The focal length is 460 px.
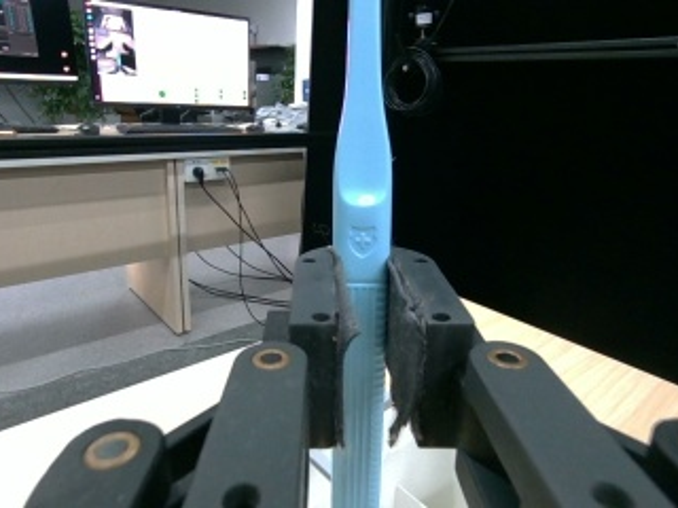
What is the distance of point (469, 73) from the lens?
1233mm

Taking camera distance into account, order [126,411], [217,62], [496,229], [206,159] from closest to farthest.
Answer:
[126,411]
[496,229]
[206,159]
[217,62]

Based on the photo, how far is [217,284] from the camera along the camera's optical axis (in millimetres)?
2261

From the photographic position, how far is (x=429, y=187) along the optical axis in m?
1.39

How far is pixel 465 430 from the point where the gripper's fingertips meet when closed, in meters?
0.05

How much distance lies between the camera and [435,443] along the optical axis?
0.08m

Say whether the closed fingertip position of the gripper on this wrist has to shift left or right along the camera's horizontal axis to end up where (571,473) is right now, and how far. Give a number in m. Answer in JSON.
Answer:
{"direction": "right", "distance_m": 0.019}

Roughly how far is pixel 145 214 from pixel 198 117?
625 millimetres

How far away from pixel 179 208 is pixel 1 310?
3.322 feet

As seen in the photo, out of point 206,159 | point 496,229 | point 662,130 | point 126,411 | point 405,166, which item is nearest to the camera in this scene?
point 126,411

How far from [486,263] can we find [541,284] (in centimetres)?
15.9

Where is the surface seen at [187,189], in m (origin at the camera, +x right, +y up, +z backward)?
(-0.548, 0.234, -1.645)

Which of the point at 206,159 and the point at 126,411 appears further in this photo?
the point at 206,159

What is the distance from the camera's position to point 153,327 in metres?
1.88

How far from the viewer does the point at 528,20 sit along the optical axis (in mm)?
1100

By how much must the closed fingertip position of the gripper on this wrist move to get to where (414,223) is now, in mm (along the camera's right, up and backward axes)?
(229, 104, -1341)

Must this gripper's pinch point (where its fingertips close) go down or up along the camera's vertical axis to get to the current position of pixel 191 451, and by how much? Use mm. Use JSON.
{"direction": "down", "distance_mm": 22}

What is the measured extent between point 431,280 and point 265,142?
1.36 m

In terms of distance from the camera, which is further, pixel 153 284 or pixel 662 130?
pixel 153 284

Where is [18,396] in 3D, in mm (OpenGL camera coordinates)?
(-1018, -454, -1414)

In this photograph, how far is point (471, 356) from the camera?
7.3 centimetres

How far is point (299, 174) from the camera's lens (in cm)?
194.3

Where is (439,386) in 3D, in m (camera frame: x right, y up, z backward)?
(0.017, -0.023, -0.079)

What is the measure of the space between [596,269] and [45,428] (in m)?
1.11

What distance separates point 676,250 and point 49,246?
5.489ft

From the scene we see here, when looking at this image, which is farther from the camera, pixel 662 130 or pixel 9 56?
pixel 9 56

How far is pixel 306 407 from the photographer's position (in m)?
0.06
